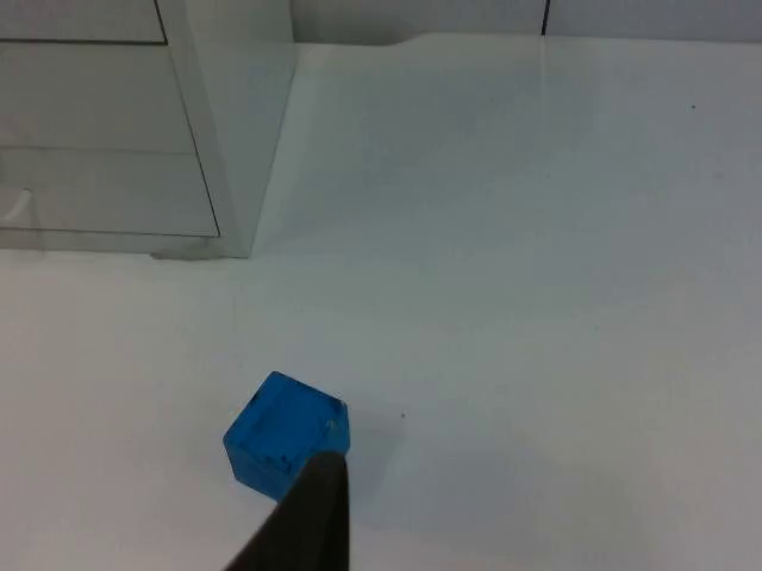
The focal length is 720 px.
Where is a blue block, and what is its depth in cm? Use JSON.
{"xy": [289, 421], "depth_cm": 38.4}
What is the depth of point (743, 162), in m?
0.58
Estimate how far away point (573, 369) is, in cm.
46.1
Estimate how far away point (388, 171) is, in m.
0.59
